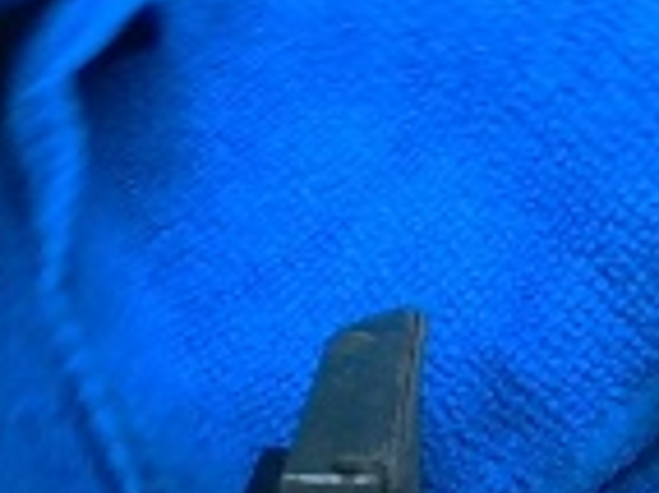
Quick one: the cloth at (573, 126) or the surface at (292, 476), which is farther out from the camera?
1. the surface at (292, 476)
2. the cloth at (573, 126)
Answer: 2
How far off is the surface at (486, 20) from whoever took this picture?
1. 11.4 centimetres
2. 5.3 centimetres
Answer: 1
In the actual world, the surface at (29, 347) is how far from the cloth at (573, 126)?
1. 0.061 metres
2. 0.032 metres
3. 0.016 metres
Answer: 1
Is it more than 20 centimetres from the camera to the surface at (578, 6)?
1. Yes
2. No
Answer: 2
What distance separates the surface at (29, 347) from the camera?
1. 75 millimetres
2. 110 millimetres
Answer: 2
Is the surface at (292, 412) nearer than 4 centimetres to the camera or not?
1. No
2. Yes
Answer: 1
